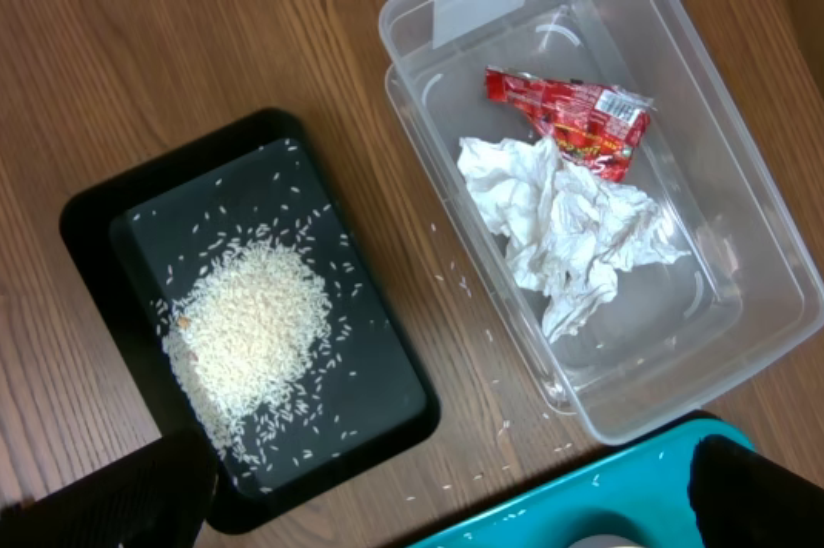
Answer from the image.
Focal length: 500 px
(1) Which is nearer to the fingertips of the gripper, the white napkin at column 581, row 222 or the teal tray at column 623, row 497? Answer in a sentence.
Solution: The white napkin is nearest.
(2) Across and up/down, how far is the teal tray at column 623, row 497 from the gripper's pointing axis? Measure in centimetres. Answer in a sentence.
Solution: To line the gripper up with the teal tray at column 623, row 497 in its own frame, it should move 14.1 cm right and 27.6 cm down.
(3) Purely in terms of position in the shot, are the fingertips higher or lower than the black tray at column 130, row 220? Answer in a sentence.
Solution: In the shot, the fingertips appear lower than the black tray at column 130, row 220.
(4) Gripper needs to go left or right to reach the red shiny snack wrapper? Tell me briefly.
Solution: Going by the photo, right.
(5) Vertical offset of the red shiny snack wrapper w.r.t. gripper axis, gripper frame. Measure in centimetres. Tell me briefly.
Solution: Roughly 1.4 cm up.
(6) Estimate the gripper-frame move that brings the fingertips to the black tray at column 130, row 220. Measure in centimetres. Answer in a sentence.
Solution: It's 25.5 cm left, 5.8 cm down and 29.8 cm forward.
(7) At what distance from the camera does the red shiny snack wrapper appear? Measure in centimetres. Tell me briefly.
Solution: About 38.7 cm.
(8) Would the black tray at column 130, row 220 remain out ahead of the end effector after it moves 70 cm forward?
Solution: No.
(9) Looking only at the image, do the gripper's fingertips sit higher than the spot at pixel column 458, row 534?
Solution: Yes.
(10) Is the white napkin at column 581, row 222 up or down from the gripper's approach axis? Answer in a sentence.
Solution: Go down.
